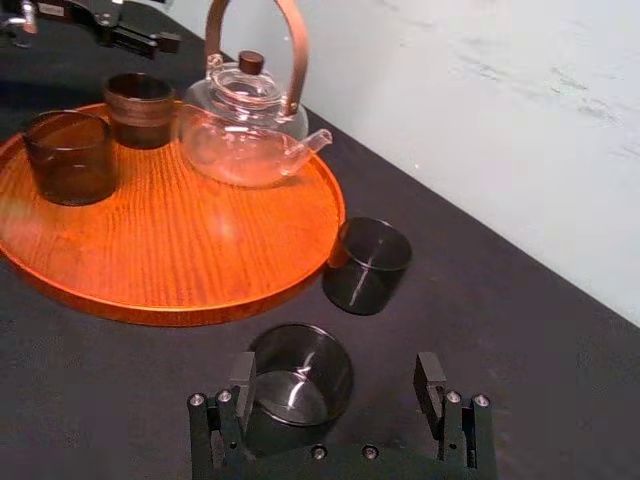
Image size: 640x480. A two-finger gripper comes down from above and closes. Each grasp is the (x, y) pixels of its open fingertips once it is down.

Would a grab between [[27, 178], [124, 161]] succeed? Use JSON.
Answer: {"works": true}

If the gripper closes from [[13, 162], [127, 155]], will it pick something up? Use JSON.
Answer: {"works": true}

